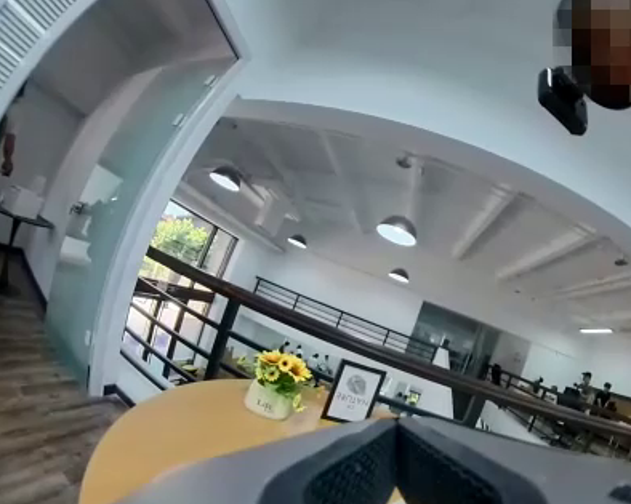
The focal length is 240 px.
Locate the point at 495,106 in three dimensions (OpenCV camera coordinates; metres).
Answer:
(0.963, -0.927, 1.090)

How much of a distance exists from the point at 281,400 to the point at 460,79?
6.242ft

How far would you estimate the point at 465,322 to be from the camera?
16.716 ft

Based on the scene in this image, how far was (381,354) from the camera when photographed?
976mm

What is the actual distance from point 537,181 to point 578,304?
5.925m

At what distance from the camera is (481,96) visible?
1141 mm

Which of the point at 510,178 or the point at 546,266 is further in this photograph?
the point at 546,266

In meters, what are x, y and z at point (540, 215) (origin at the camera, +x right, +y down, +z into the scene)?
(3.409, -0.771, 2.754)

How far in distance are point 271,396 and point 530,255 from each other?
17.383ft

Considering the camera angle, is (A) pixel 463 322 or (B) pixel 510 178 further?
(A) pixel 463 322

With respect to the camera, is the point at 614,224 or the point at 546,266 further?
the point at 546,266

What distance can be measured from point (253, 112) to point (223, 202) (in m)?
3.711

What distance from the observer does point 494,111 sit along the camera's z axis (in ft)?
3.542

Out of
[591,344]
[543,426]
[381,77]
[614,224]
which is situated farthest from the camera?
[591,344]

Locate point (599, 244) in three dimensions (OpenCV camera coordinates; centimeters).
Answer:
(422.5, -39.1, 209.5)

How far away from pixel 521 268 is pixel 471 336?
2.225 metres

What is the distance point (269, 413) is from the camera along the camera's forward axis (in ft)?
1.797

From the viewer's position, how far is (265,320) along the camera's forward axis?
21.792 feet

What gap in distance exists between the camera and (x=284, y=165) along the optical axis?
5126 mm

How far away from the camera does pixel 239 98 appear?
1617 millimetres

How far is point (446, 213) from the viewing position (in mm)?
4182

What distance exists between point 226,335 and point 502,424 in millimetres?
4976

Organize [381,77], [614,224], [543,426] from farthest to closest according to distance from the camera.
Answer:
[543,426]
[381,77]
[614,224]
